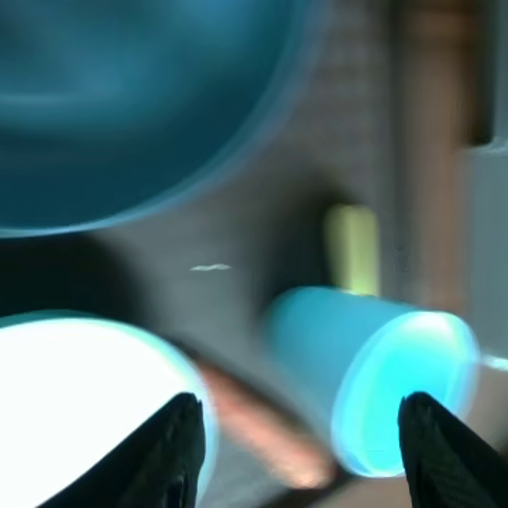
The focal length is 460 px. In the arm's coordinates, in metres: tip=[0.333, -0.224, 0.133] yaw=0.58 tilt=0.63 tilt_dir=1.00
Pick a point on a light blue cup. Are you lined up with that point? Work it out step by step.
Light blue cup: pixel (366, 350)
Going straight down, the gripper lands at: (128, 274)
Offset right in the image ~ 0.071 m
Offset up in the image ~ -0.023 m
Image right, in the arm's axes = (cos(yaw), sin(yaw)) = (cos(0.58), sin(0.58)) = (0.836, 0.548)
Image up, in the arm's axes = (-sin(yaw), cos(yaw)) = (-0.548, 0.836)
Move = offset right * image right + offset up * image up = 0.071 * (0.836, 0.548) + (-0.023) * (-0.548, 0.836) = (0.072, 0.020) m
Goal = tip + move = (0.333, -0.224) + (0.072, 0.020) = (0.405, -0.204) m
Distance to move = sqrt(0.072**2 + 0.020**2) = 0.075 m
Lined up (within 0.02 m)? 0.075 >= 0.02, so no
